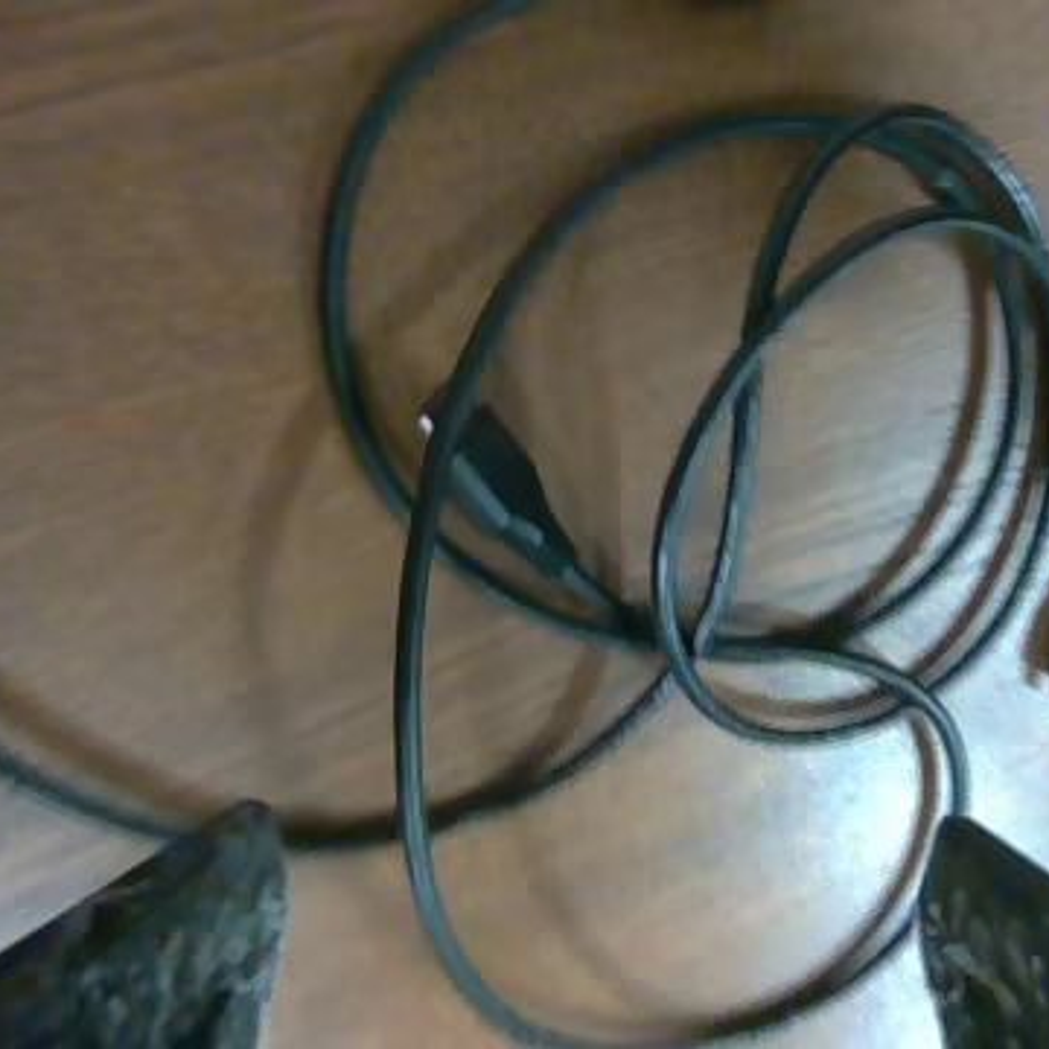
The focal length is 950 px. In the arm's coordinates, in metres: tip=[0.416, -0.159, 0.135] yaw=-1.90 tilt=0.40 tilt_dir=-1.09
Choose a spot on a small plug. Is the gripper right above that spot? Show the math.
Small plug: at (499, 496)
Spot straight below the gripper: (456, 566)
Gap right in the image ≈ 0.011 m
Gap up in the image ≈ 0.017 m
Image right, in the arm's axes = (cos(yaw), sin(yaw)) = (cos(-1.90), sin(-1.90)) = (-0.323, -0.946)
Image up, in the arm's axes = (-sin(yaw), cos(yaw)) = (0.946, -0.323)
Move = gap right * image right + gap up * image up = 0.011 * (-0.323, -0.946) + 0.017 * (0.946, -0.323) = (0.013, -0.016) m
Target = tip + move = (0.416, -0.159) + (0.013, -0.016) = (0.429, -0.175) m
Length of the move = sqrt(0.013^2 + (-0.016)^2) = 0.021 m
Lined up (within 0.02 m)? 0.021 >= 0.02, so no
